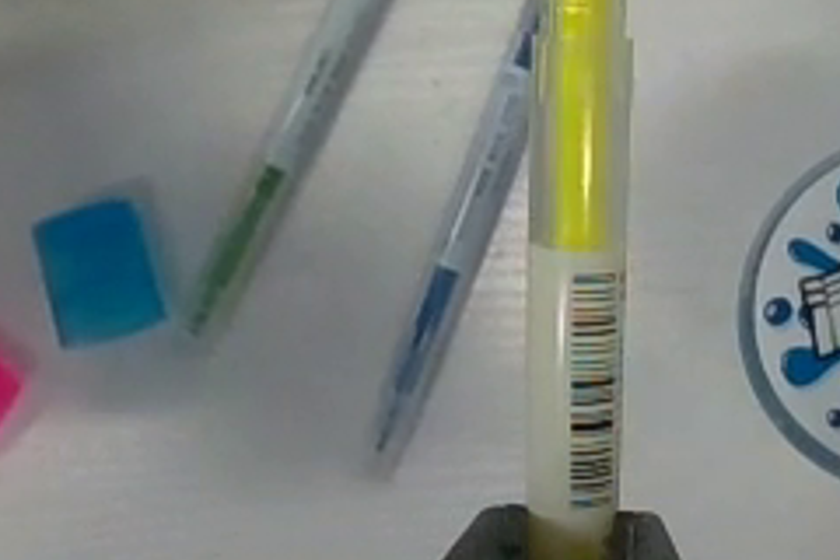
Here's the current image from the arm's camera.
The breadth of the blue square @ (x=96, y=264) is about 0.027 meters.
The camera is separated from the slim translucent yellow plastic pen @ (x=579, y=138) by 0.131 meters.
